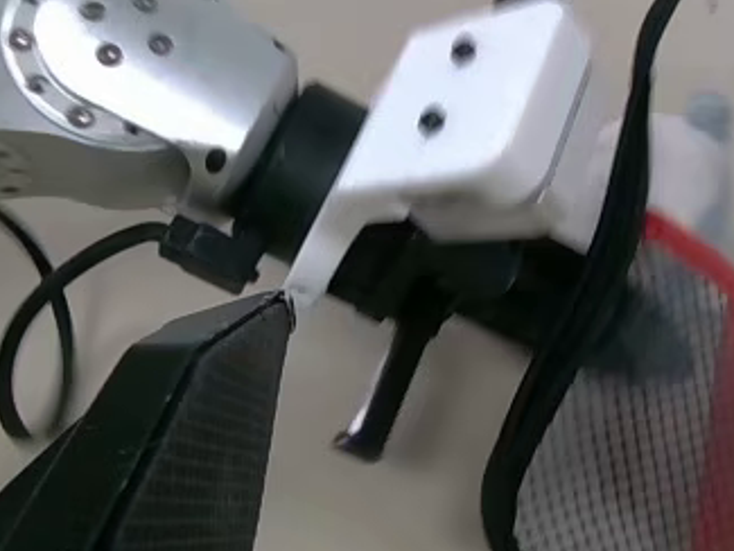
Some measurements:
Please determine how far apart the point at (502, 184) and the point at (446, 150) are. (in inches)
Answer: 0.6
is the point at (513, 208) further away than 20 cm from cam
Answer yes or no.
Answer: no
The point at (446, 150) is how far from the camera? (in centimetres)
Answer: 17.5
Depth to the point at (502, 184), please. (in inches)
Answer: 6.6
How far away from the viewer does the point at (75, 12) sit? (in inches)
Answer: 8.3
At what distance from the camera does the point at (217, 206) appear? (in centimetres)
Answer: 22.9
